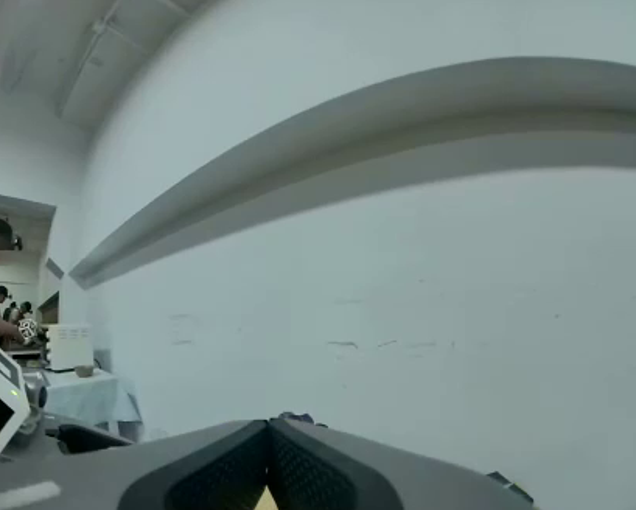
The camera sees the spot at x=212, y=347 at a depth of 66 centimetres.
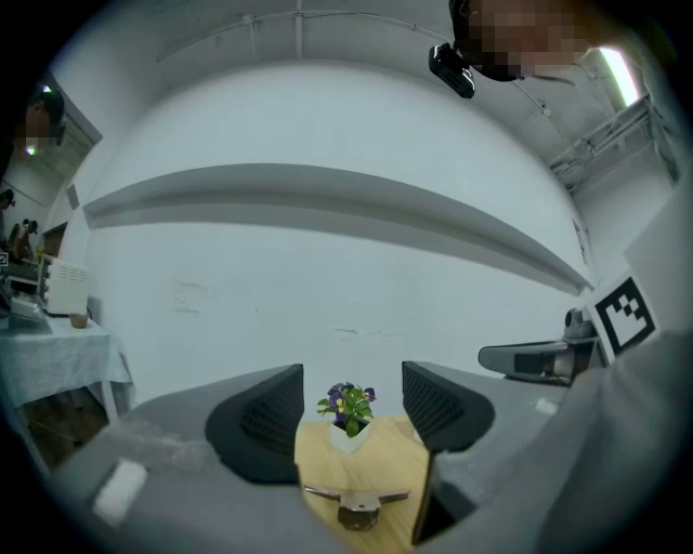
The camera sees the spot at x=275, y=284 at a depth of 52 centimetres.
